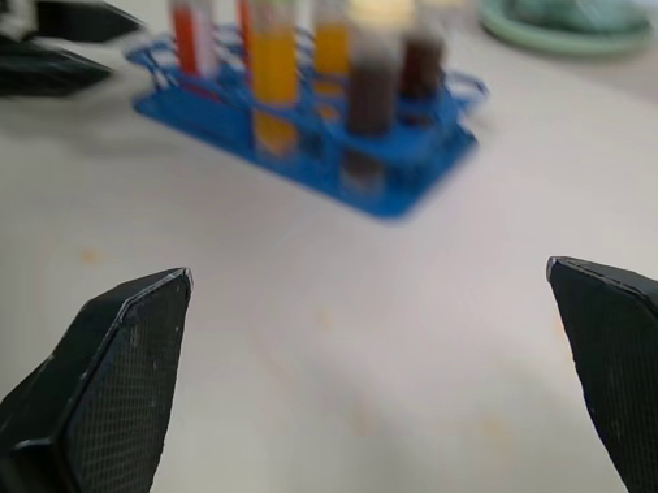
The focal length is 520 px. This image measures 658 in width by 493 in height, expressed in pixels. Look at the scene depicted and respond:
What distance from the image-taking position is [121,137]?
0.361m

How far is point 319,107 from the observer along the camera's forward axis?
1.059 feet

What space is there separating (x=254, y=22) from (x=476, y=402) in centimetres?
23.0

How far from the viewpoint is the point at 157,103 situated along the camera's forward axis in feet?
1.278

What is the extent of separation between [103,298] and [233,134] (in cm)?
28.1

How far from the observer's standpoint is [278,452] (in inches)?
7.53

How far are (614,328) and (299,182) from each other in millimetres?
262

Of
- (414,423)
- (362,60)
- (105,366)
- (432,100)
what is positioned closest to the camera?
(105,366)

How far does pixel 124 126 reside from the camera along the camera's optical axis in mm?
373

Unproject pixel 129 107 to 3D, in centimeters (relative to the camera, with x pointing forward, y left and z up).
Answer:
(39.6, 15.6, 10.8)

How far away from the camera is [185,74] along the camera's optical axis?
13.42 inches

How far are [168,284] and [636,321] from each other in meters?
0.074

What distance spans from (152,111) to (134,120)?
1.5 centimetres

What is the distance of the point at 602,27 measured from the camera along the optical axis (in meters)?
0.531

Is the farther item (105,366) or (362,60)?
(362,60)

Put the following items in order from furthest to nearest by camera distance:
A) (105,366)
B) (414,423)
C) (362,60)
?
(362,60), (414,423), (105,366)

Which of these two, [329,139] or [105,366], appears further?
[329,139]

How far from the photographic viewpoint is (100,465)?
62 mm

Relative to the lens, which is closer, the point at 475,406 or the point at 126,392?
the point at 126,392

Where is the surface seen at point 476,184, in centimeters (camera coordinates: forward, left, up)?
(34.1, -9.8, 4.1)

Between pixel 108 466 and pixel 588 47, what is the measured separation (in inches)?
23.35

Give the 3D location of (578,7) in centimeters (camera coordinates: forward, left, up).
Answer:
(51.9, -25.3, 24.4)

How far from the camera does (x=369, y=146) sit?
28.6 centimetres
